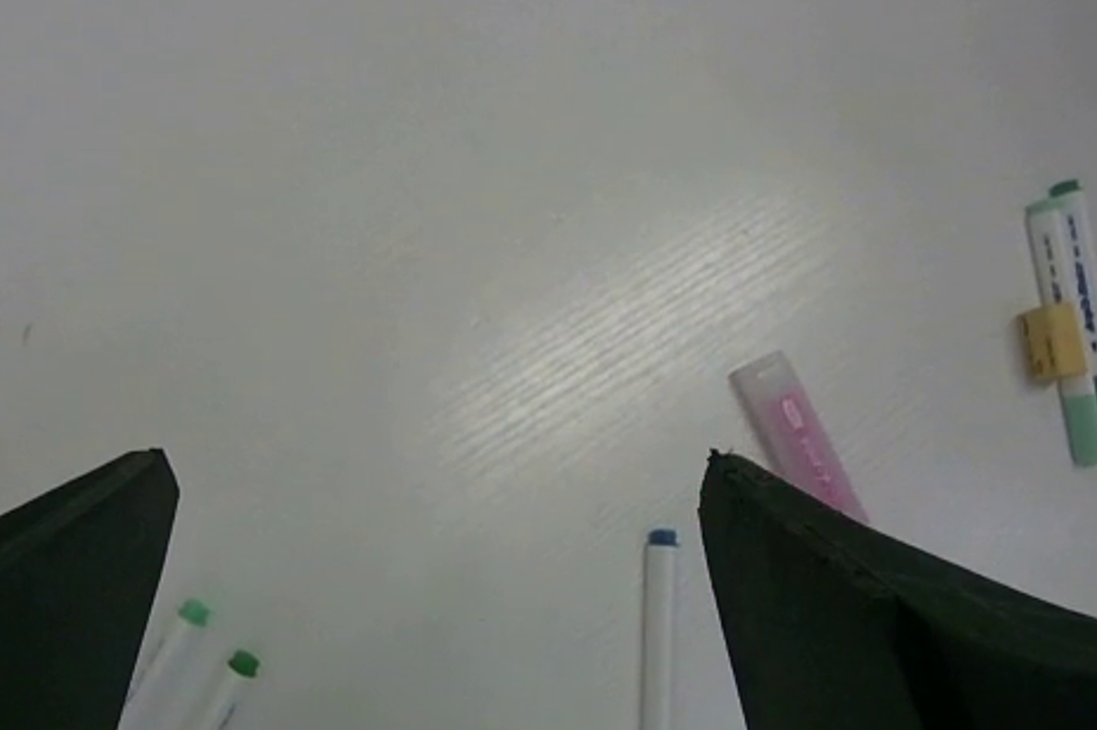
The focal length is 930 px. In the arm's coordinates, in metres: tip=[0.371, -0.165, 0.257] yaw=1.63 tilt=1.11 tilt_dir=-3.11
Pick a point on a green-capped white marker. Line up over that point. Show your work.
Green-capped white marker: pixel (1067, 192)
Where the gripper would land: (425, 540)
Error right in the picture ≈ 0.301 m
Error up in the picture ≈ 0.158 m
Picture right, in the arm's axes = (cos(yaw), sin(yaw)) = (cos(1.63), sin(1.63)) = (-0.059, 0.998)
Picture up, in the arm's axes = (-sin(yaw), cos(yaw)) = (-0.998, -0.059)
Move = error right × picture right + error up × picture up = 0.301 × (-0.059, 0.998) + 0.158 × (-0.998, -0.059) = (-0.175, 0.291) m
Goal = tip + move = (0.371, -0.165) + (-0.175, 0.291) = (0.196, 0.126) m
Distance to move = √((-0.175)² + 0.291²) = 0.340 m
Lined up to begin with (within 0.02 m)? 0.340 ≥ 0.02, so no
